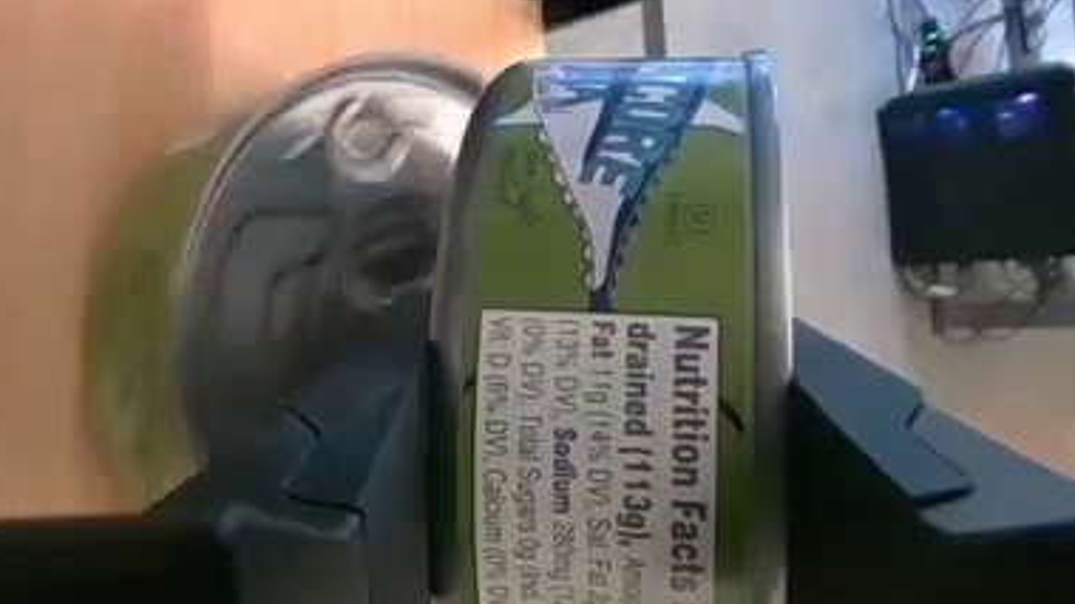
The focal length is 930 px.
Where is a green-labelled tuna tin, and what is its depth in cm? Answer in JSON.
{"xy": [611, 316], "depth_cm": 8.3}
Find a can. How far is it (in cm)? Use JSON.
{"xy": [270, 250], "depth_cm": 12.7}
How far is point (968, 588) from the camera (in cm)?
5.5
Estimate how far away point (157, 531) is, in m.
0.036
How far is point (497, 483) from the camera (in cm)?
8.2
